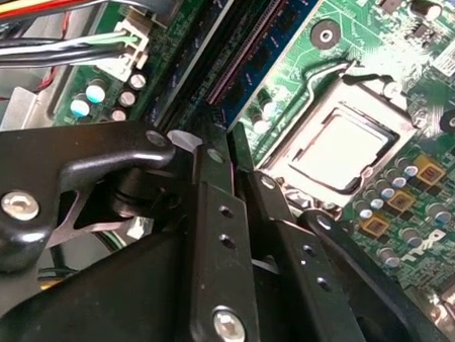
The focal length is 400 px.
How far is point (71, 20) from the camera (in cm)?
16.3
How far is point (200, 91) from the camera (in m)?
0.164
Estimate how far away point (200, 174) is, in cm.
11.5
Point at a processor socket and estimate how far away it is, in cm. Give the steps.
Pixel: (353, 131)
Edge pixels: (294, 188), (385, 98)
Size in the image = sqrt((385 - 294)^2 + (188 - 98)^2) = 128 px
True size ≈ 5.6 cm
Depth = focal length * true size / size in the image = 400 * 5.6 / 128 = 17.5 cm
